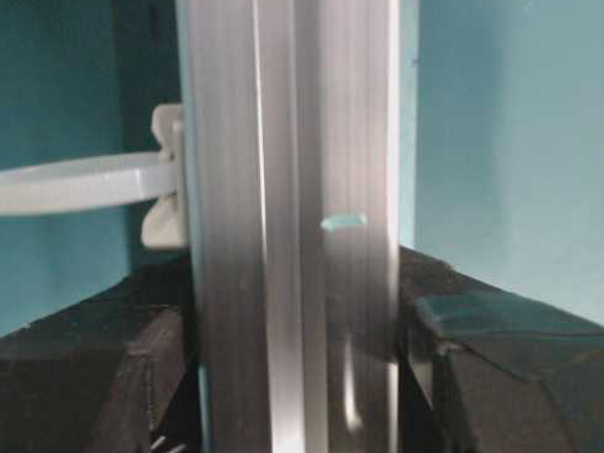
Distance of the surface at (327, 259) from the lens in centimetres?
11 centimeters

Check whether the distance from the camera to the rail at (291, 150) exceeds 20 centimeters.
No

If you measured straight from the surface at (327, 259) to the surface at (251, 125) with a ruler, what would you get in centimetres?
2 centimeters

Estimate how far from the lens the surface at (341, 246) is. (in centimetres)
11 centimeters

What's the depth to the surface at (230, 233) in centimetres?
11 centimeters

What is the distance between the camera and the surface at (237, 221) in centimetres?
11 centimeters

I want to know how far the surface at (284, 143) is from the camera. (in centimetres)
11 centimeters

